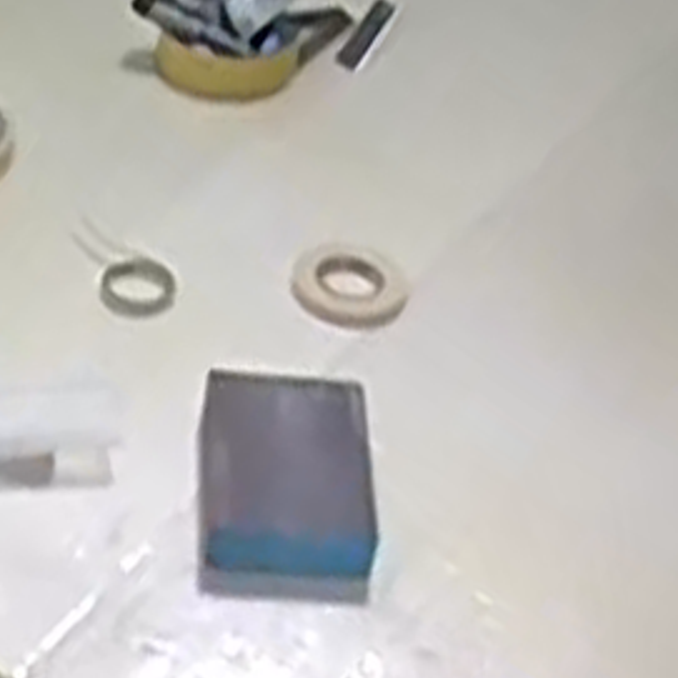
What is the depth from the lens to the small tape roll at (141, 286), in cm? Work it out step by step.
Edge pixels: (97, 286), (176, 286)
Physical span across the view ≈ 3.8 cm
Span in the image = 176 - 97 = 79 px
Focal length ≈ 1840 px
Distance = focal length * physical span / span in the image = 1840 * 3.8 / 79 = 88.5 cm
